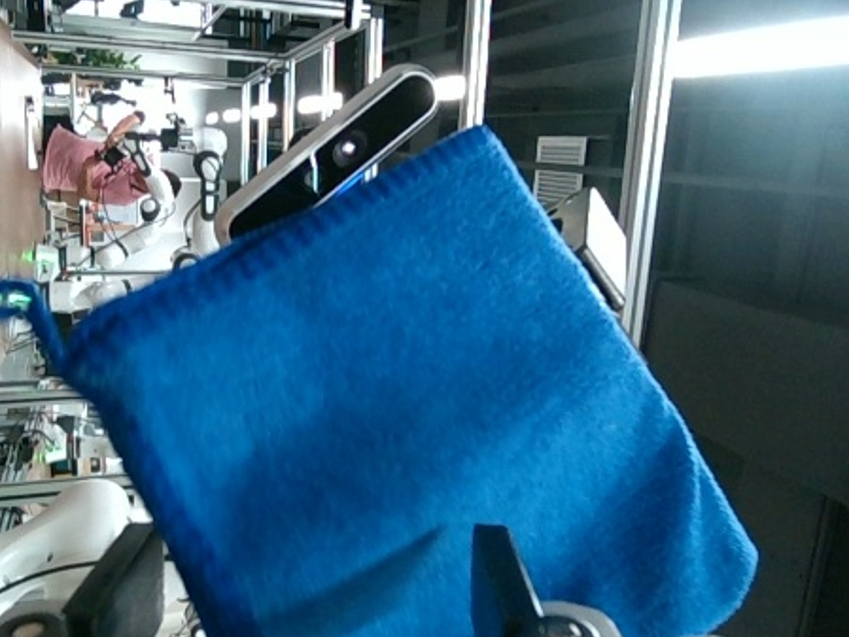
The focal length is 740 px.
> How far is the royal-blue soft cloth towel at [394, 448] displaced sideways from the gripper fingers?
right by 0.7 inches
